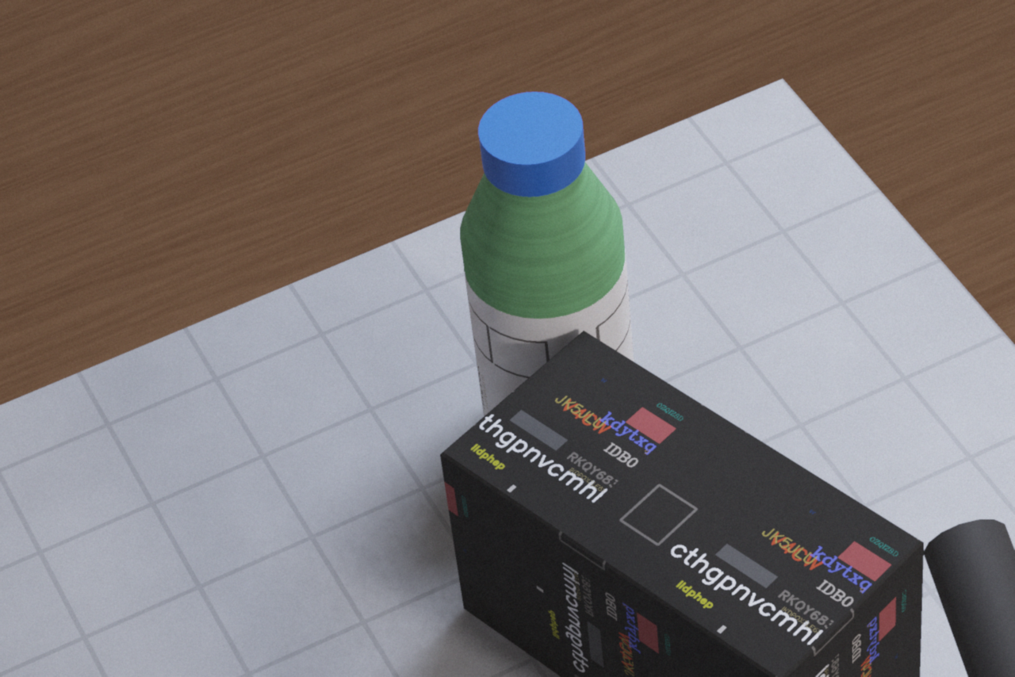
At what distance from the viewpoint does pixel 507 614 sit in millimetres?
909

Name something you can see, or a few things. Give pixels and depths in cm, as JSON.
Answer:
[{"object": "bottle", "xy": [539, 245], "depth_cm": 88.4}]

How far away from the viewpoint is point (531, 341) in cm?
90.7

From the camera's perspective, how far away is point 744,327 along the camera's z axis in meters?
0.999

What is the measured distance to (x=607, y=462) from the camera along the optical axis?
867 millimetres

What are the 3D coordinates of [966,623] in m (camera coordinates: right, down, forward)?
(0.112, 0.069, 0.742)

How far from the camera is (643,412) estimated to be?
879 mm

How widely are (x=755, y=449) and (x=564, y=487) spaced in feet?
0.182

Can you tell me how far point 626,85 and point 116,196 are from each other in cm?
34.9

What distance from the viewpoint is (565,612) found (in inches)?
34.63

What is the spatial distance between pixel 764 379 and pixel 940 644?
11.8cm

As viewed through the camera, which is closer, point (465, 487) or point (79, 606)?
point (465, 487)

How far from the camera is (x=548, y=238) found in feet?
2.896

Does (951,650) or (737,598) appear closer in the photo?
(737,598)

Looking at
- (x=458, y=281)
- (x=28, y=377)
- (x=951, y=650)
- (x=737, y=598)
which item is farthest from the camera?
(x=28, y=377)

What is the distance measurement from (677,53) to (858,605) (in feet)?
4.173

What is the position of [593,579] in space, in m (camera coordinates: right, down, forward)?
(0.024, 0.068, 0.854)

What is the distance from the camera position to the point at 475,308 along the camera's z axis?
91.5cm
